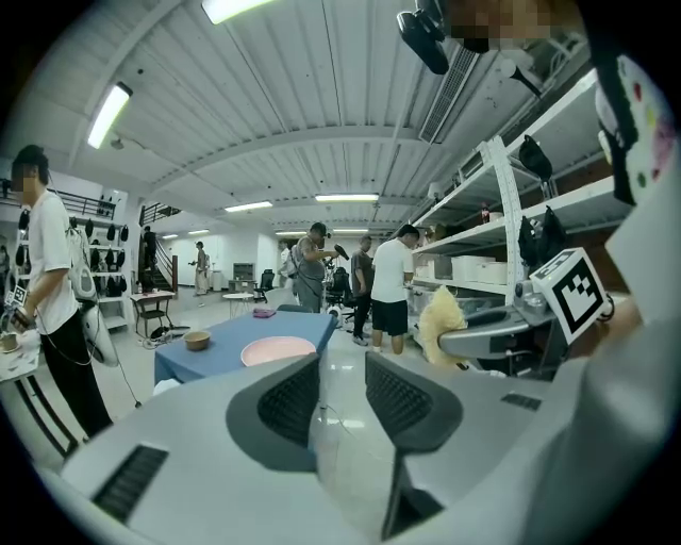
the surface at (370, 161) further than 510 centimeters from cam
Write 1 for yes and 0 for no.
0

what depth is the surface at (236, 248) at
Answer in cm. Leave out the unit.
457.9

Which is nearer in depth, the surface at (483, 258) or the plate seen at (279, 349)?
plate seen at (279, 349)

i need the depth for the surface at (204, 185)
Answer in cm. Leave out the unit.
245.8

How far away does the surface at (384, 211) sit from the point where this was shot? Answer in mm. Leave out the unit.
4228

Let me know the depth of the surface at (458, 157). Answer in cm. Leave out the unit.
172.2

